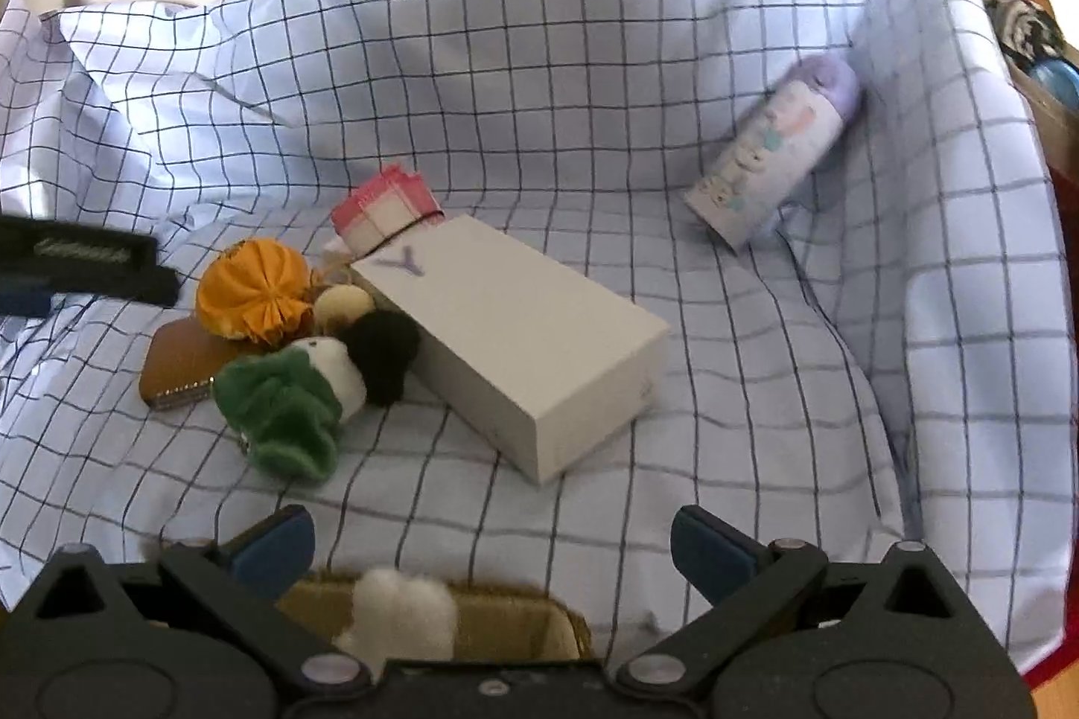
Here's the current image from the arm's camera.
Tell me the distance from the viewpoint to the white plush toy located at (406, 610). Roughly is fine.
The camera is 21 cm from the white plush toy located at (406, 610).
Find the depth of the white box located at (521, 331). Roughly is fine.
27 cm or so.
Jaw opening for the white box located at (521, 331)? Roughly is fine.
That'd be about 10 cm.
